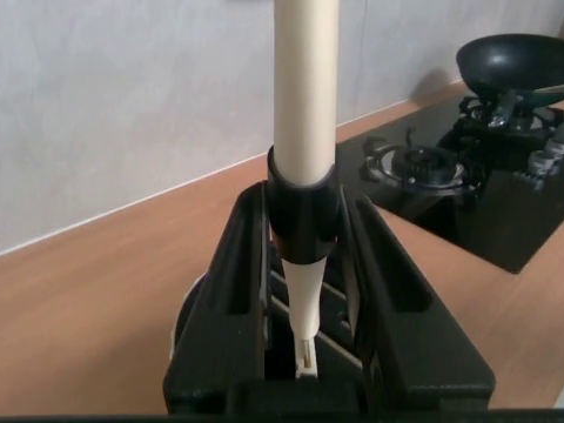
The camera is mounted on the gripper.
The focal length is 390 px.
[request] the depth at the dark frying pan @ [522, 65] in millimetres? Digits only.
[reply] 967
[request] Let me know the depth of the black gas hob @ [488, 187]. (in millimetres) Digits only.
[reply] 681
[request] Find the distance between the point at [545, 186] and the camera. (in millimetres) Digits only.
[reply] 682
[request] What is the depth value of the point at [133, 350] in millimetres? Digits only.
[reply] 399
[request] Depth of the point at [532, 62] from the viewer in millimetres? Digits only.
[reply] 957
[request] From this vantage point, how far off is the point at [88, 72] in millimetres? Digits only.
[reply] 528
